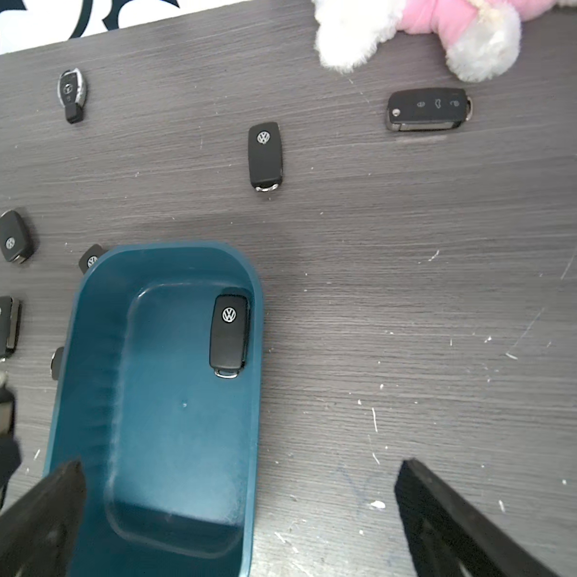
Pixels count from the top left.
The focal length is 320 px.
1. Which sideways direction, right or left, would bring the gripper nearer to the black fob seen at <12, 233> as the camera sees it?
left
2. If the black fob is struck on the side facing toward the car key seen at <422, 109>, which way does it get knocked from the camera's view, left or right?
left
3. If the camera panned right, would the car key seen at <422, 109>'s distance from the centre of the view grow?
no
